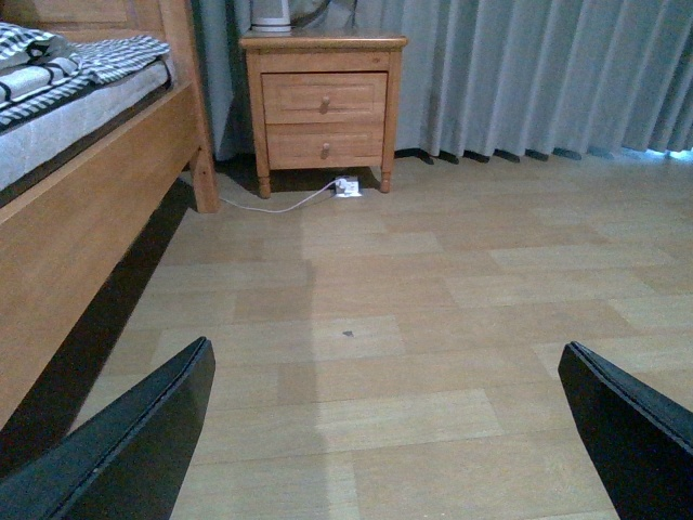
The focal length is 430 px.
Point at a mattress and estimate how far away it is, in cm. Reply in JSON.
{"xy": [33, 143], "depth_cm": 51.0}
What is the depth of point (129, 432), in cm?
6.9
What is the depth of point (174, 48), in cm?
112.5
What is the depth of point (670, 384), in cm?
77.4
